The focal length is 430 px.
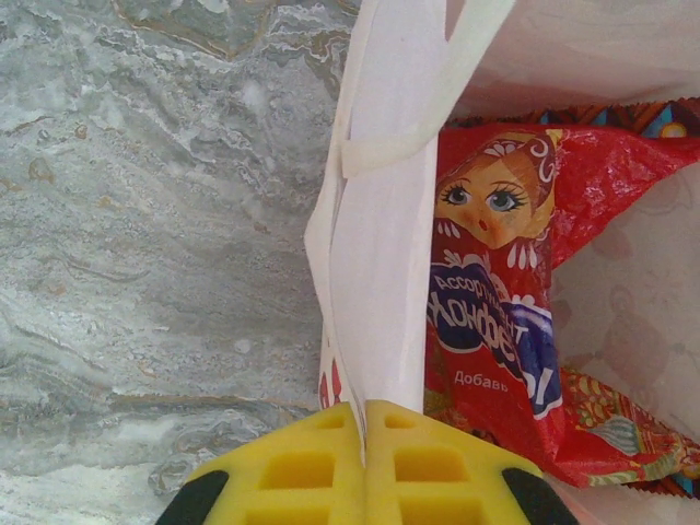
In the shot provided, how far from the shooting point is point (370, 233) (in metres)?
0.09

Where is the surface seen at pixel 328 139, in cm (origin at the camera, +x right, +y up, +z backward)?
(-1.9, 8.8, -30.7)

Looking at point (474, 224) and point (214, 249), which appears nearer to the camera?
point (474, 224)

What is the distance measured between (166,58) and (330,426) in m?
0.29

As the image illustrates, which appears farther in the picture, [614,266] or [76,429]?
[76,429]

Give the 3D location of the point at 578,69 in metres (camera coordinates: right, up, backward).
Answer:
(0.089, 0.078, -0.171)

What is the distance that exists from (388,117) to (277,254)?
0.737 feet

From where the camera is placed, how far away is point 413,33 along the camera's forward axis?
3.38 inches

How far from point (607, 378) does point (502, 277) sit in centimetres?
10.7

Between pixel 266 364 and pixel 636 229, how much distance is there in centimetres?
23.4

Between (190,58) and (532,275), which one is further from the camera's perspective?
(190,58)

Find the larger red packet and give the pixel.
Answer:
[498, 284]

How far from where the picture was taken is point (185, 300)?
28.6 cm

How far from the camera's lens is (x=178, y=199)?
28.4 centimetres

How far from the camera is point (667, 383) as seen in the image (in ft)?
0.61

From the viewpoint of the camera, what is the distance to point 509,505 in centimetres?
5.4

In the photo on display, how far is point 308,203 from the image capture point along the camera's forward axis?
0.30 meters

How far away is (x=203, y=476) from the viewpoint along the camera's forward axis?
0.06 meters
